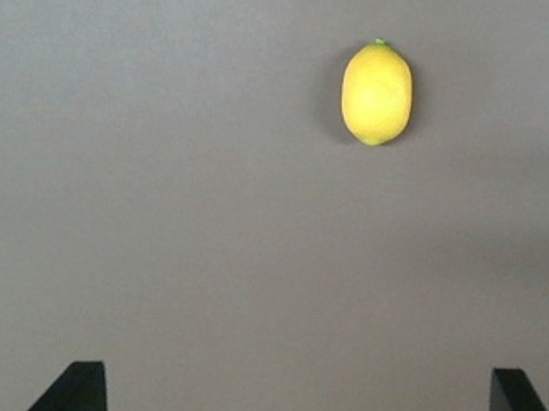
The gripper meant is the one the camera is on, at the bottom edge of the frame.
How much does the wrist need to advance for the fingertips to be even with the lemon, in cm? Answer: 39.8
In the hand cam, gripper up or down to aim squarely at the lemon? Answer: up
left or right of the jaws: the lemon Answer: right
